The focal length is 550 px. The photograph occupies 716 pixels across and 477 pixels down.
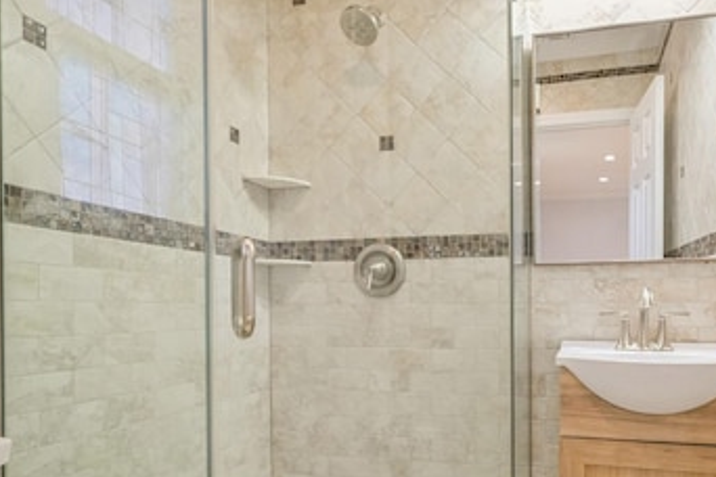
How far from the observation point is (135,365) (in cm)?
144

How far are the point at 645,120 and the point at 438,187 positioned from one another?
2.51 feet

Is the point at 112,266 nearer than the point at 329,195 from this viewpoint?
Yes

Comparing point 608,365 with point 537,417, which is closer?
point 608,365

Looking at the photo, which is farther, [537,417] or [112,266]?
[537,417]

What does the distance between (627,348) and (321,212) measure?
3.89 feet

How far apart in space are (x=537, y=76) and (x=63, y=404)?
68.2 inches

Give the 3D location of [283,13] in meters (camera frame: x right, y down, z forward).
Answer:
(-0.24, -0.80, 2.21)

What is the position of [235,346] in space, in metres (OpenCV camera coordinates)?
(-0.39, 0.37, 1.92)

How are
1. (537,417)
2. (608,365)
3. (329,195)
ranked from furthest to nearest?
(329,195), (537,417), (608,365)

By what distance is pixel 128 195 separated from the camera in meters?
1.52

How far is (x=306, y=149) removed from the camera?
215 centimetres

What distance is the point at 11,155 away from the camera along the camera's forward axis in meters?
1.33

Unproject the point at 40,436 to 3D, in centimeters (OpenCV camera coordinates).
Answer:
(-67, 44, 129)

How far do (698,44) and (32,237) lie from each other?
6.51 ft

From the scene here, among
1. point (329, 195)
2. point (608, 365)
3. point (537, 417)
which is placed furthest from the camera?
point (329, 195)

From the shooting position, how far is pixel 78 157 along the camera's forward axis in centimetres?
146

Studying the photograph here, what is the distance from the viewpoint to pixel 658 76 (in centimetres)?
182

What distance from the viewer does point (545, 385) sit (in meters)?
1.79

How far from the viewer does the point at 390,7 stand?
2043 mm

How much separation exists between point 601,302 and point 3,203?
5.38 ft

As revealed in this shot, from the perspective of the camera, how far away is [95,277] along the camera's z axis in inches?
56.0

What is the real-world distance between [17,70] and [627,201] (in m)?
1.71
